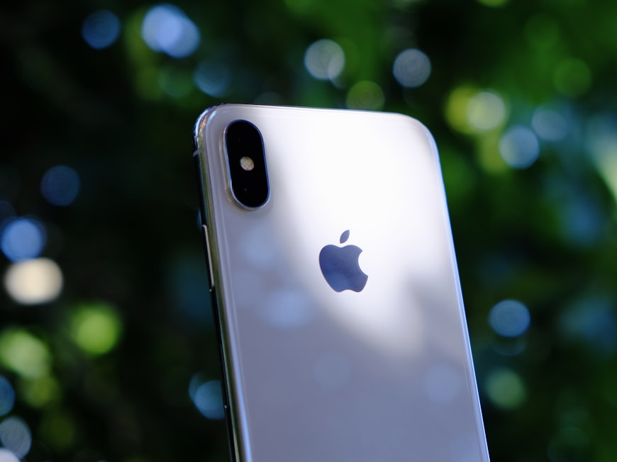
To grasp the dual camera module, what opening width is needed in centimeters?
0.9 cm.
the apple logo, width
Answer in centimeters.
1.2 cm.
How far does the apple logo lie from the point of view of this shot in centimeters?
24.7 cm.
